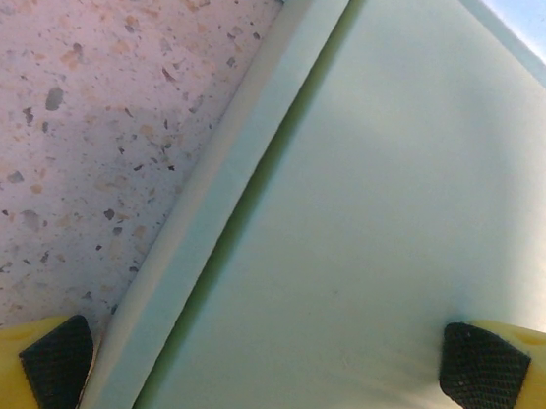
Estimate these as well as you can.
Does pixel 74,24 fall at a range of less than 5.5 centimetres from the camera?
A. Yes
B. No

B. No

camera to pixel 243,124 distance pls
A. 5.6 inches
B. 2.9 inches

B. 2.9 inches

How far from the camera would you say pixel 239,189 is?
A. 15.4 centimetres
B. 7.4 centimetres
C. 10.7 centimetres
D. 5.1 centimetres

B. 7.4 centimetres

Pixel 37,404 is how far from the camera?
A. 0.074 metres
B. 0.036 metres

A. 0.074 metres

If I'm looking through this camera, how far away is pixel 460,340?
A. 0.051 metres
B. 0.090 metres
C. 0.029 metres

B. 0.090 metres

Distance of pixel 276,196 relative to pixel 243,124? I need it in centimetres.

1.6 centimetres.

